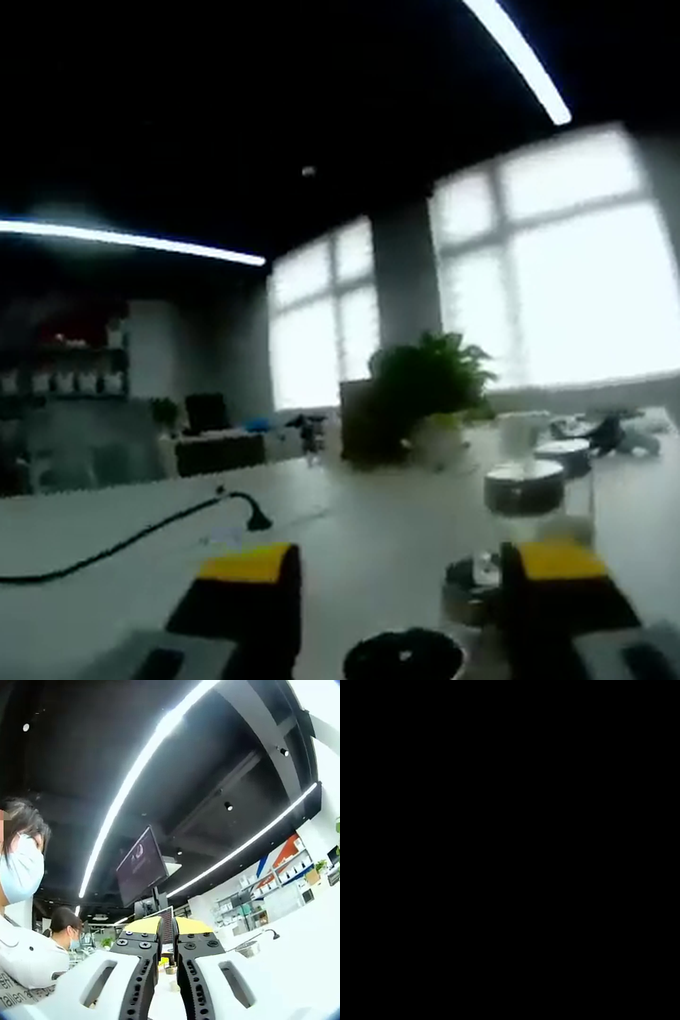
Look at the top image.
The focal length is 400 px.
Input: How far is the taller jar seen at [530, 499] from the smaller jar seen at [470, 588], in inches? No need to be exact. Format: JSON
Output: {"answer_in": 3}
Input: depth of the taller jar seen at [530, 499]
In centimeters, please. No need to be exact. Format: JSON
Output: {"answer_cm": 21}
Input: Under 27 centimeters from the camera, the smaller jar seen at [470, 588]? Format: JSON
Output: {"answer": true}
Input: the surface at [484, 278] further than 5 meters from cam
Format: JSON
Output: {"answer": false}
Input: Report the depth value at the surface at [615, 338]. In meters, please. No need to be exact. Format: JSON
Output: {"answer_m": 2.03}
